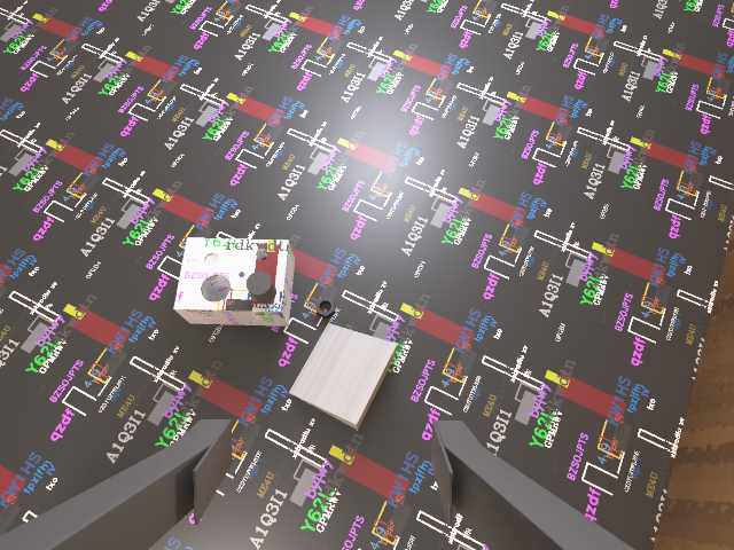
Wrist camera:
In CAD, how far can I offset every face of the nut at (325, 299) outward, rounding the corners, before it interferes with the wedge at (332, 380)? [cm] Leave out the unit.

0.5

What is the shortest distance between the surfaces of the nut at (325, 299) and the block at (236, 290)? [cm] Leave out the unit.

2.8

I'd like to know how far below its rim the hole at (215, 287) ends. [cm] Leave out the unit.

3.5

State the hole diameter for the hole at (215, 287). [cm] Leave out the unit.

2.9

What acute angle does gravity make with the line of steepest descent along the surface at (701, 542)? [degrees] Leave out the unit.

0

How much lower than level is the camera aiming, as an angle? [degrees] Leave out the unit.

68

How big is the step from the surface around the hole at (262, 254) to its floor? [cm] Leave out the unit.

2.2

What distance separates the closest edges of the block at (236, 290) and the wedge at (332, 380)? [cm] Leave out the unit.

3.5

